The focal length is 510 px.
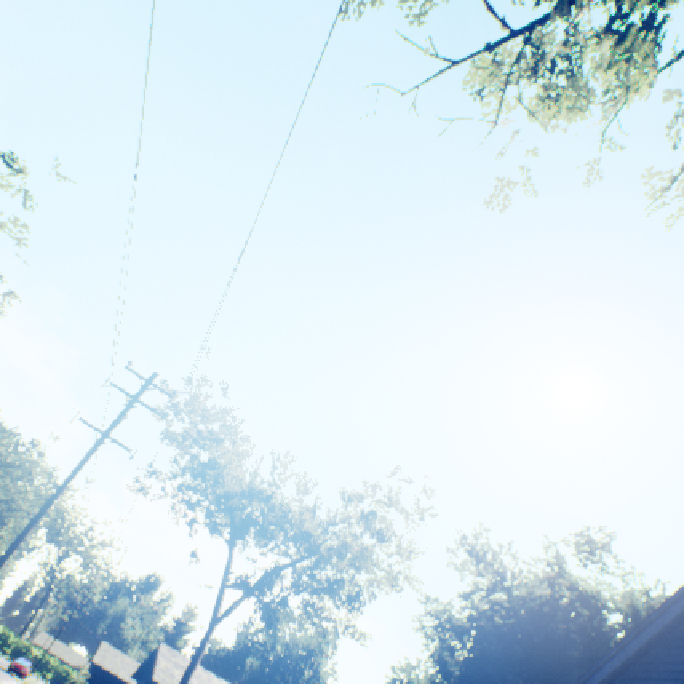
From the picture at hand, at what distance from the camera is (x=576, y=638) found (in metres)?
36.9

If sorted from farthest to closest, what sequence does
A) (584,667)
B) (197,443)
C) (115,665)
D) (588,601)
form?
(115,665)
(588,601)
(584,667)
(197,443)

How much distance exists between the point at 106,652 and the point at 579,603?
148ft

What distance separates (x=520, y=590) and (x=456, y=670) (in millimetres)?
7915

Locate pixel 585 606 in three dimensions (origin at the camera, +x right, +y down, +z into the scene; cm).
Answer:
(1762, 1984, 3840)

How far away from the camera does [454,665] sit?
3508cm

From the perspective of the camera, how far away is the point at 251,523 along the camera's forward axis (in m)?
26.6

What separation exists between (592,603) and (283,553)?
25289mm

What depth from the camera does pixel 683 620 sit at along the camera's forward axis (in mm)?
10577

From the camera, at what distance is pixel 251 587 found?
21.7 meters

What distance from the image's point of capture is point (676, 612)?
33.9 ft

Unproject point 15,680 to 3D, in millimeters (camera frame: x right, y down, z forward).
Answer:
(-29967, 30943, 40253)

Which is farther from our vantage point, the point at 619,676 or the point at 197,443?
the point at 197,443

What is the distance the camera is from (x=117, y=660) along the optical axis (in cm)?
4749

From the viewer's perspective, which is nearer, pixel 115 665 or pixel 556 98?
pixel 556 98

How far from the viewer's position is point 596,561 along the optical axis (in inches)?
1558

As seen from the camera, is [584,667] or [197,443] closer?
[197,443]

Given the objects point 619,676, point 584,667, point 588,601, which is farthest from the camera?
point 588,601

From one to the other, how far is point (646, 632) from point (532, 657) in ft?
108

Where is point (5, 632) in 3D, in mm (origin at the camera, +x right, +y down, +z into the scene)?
(-50380, 43361, 66294)

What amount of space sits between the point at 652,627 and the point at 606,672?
1.33m

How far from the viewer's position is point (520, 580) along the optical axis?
129 feet

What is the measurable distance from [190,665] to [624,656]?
17688 mm
